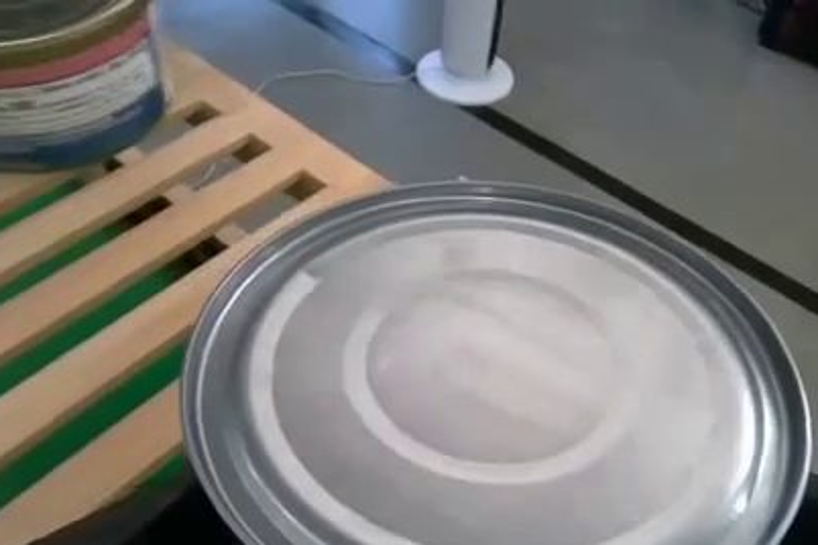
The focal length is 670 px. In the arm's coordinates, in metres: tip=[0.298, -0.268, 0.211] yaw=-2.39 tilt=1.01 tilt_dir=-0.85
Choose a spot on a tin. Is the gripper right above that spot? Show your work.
Tin: pixel (495, 407)
Where the gripper would land: (478, 480)
Offset right in the image ≈ 0.000 m
Offset up in the image ≈ 0.001 m
Image right, in the arm's axes = (cos(yaw), sin(yaw)) = (cos(-2.39), sin(-2.39)) = (-0.731, -0.683)
Image up, in the arm's axes = (-sin(yaw), cos(yaw)) = (0.683, -0.731)
Move = offset right × image right + offset up × image up = 0.000 × (-0.731, -0.683) + 0.001 × (0.683, -0.731) = (0.001, -0.001) m
Target = tip + move = (0.298, -0.268) + (0.001, -0.001) = (0.299, -0.269) m
Length of the move = √(0.001² + (-0.001)²) = 0.001 m
Lined up (within 0.02 m)? 0.001 < 0.02, so yes
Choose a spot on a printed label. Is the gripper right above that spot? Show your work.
Printed label: pixel (51, 108)
Where the gripper would land: (478, 480)
Offset right in the image ≈ -0.117 m
Offset up in the image ≈ 0.126 m
Image right, in the arm's axes = (cos(yaw), sin(yaw)) = (cos(-2.39), sin(-2.39)) = (-0.731, -0.683)
Image up, in the arm's axes = (-sin(yaw), cos(yaw)) = (0.683, -0.731)
Move = offset right × image right + offset up × image up = -0.117 × (-0.731, -0.683) + 0.126 × (0.683, -0.731) = (0.172, -0.012) m
Target = tip + move = (0.298, -0.268) + (0.172, -0.012) = (0.470, -0.280) m
Length of the move = √(0.172² + (-0.012)²) = 0.172 m
Lined up (within 0.02 m)? 0.172 ≥ 0.02, so no
